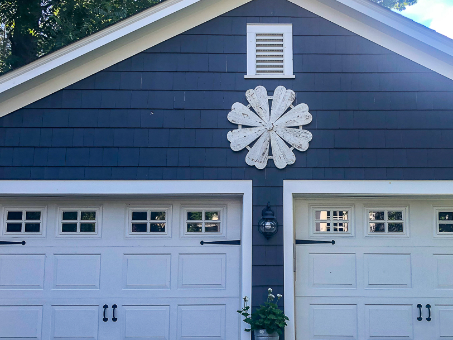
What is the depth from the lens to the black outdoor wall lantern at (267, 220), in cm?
463.3
